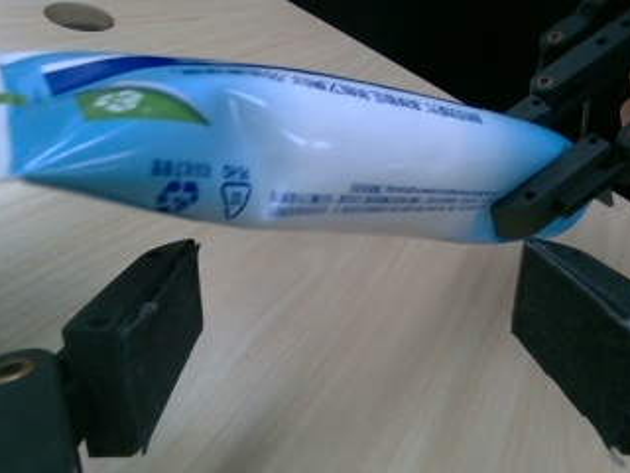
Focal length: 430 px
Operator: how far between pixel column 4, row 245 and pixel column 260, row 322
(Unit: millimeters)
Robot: About 119 mm apart.
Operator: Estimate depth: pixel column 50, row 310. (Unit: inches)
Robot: About 7.0 in.
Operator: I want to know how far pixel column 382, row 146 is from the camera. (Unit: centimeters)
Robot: Estimated at 10.1 cm.
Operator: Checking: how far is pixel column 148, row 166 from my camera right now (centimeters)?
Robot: About 7.9 cm from the camera.
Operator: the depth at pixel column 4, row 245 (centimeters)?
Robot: About 19.0 cm from the camera.
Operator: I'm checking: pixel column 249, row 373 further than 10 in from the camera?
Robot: no
